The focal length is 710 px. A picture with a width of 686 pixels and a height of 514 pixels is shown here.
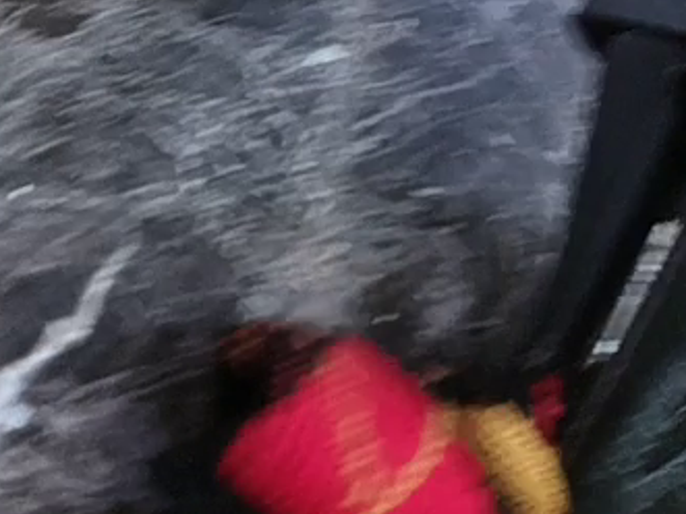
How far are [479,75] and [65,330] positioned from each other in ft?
0.421

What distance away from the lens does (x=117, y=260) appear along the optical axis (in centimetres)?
12.2

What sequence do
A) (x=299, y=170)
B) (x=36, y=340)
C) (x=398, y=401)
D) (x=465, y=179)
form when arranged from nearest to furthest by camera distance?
(x=398, y=401)
(x=36, y=340)
(x=299, y=170)
(x=465, y=179)

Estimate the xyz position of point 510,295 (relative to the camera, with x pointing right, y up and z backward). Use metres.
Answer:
(0.038, -0.009, -0.159)

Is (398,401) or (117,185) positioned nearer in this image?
(398,401)

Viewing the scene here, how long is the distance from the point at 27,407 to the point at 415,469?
6.3 centimetres

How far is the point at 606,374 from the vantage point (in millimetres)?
99

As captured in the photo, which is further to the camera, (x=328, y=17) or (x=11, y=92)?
(x=328, y=17)

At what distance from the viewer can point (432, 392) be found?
13.9 cm

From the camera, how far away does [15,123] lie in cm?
12.3

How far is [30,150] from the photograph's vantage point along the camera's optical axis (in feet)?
0.400

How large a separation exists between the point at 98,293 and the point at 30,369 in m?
0.018

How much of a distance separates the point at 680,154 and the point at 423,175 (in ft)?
0.232

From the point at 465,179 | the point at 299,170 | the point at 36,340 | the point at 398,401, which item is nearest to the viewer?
the point at 398,401

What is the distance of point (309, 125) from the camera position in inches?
6.07

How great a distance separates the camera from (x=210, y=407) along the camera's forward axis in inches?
4.67

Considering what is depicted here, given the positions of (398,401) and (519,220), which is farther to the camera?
(519,220)

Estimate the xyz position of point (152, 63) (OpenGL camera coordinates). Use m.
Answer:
(-0.041, 0.040, -0.142)

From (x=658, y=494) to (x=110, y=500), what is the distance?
0.087 metres

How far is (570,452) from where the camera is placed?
3.89 inches

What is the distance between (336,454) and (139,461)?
45 mm

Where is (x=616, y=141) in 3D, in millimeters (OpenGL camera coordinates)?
(43, 18, -106)

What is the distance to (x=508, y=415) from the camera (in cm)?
10.1
